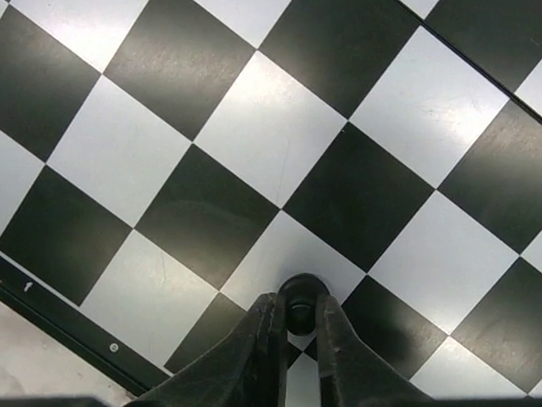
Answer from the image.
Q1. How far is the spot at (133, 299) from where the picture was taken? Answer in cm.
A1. Approximately 16.4 cm.

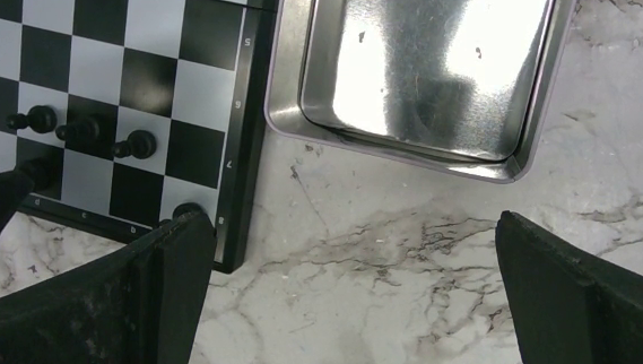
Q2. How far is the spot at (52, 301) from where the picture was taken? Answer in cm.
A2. Approximately 8.7 cm.

